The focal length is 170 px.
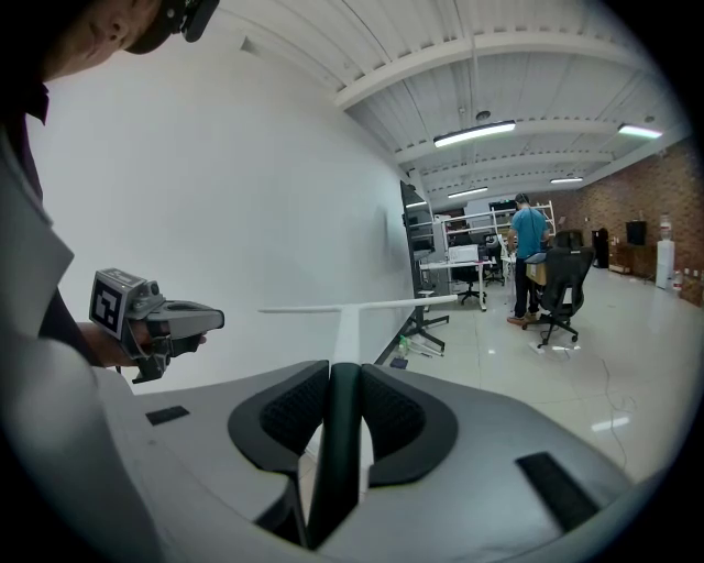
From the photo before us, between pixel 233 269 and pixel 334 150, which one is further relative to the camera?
pixel 334 150

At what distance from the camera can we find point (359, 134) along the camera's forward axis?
60.75 inches

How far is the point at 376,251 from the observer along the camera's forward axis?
1.614 meters

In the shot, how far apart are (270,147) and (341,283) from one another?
0.947 metres

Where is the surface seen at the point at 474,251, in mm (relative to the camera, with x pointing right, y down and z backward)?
(1887, -443, -2161)

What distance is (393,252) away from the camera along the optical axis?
198.2cm

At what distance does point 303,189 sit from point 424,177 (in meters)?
4.031

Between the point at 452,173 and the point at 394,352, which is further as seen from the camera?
the point at 452,173

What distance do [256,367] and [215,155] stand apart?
960 millimetres

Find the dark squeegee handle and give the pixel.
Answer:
(336, 440)

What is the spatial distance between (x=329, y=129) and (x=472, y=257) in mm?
2489

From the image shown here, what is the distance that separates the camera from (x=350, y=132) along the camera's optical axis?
139.8cm

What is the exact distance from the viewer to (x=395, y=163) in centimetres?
251.8

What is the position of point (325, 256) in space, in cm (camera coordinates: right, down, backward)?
(-16.0, -15.0, -103.6)

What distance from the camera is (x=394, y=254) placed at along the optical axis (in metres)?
1.996

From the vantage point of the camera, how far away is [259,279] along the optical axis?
27.00 inches

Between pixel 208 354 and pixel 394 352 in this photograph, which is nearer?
pixel 208 354

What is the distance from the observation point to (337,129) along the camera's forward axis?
1.216 m
